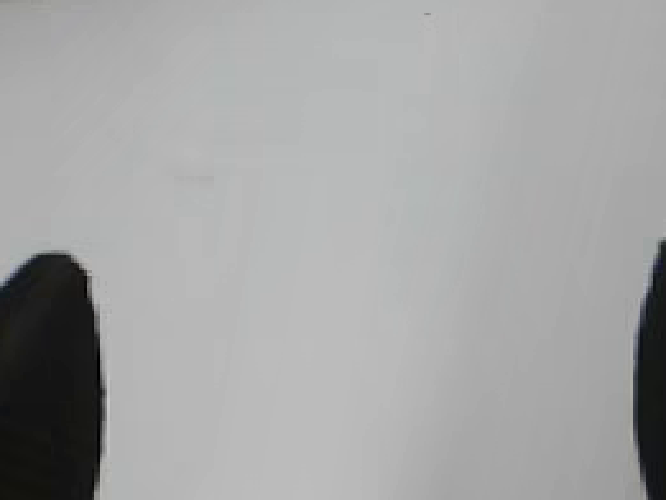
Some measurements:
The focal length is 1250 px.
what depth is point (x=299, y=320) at 341 millimetres
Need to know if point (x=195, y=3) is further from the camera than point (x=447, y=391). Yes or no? yes
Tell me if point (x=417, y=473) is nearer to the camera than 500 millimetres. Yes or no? yes
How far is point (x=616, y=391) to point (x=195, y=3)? 170 millimetres
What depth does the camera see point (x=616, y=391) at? 320 millimetres
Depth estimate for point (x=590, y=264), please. 331 millimetres
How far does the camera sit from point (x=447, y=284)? 337 millimetres
